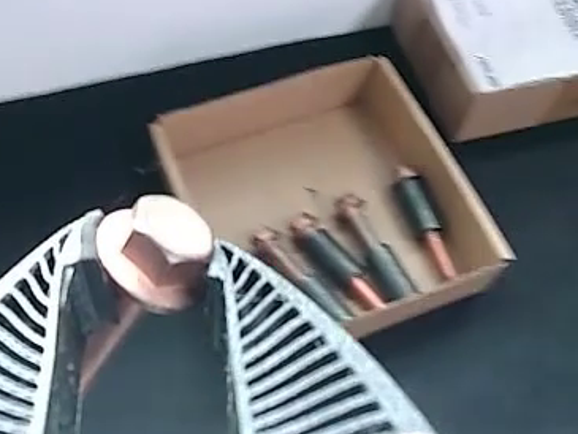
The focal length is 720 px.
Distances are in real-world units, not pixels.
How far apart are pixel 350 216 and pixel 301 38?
0.611ft

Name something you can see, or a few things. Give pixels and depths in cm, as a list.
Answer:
- copper bolt [151,246]: 12.2 cm
- cardboard box [195,140]: 50.1 cm

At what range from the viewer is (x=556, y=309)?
0.48 metres

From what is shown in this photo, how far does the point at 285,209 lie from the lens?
0.49m

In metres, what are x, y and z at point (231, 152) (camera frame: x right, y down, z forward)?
(-0.040, -0.046, 0.511)

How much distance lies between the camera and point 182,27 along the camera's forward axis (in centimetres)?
54.1

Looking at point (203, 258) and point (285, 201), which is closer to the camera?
point (203, 258)

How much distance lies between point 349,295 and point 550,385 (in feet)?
0.41

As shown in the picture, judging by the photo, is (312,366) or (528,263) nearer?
(312,366)

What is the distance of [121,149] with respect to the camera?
0.52m

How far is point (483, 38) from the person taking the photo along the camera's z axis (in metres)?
0.54

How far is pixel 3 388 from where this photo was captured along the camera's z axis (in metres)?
0.09

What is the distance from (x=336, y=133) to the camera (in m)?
0.53

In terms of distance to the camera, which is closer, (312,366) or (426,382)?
(312,366)

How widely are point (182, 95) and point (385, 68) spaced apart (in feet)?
0.51

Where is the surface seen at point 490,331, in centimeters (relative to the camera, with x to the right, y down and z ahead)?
(12.1, 6.9, 46.2)

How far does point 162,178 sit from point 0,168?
116mm

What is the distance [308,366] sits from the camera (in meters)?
0.10
